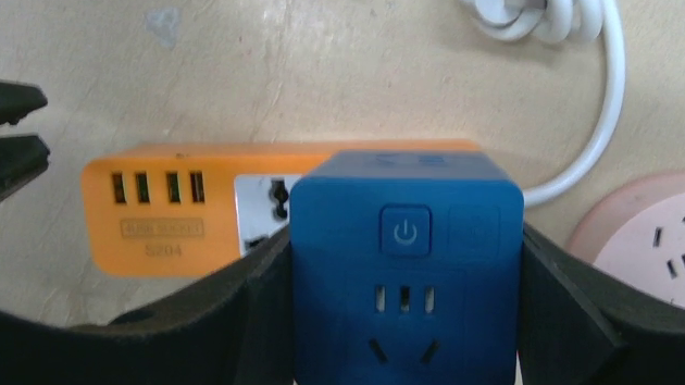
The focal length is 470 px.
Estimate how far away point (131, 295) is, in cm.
22.3
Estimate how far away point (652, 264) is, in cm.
18.1
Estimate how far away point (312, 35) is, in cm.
20.0
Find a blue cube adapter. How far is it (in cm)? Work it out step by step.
Position in the image: (405, 247)
Edge pixels: (294, 272), (519, 275)
Size in pixels = √((519 - 294)² + (275 - 272)²) = 225 px
Real size ≈ 5.7 cm
Depth = focal length · real size / size in pixels = 470 · 5.7 / 225 = 11.9 cm
